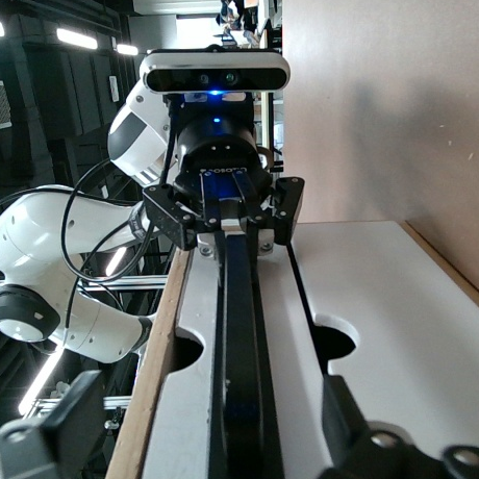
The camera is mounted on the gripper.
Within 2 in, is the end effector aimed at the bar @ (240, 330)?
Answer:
Yep.
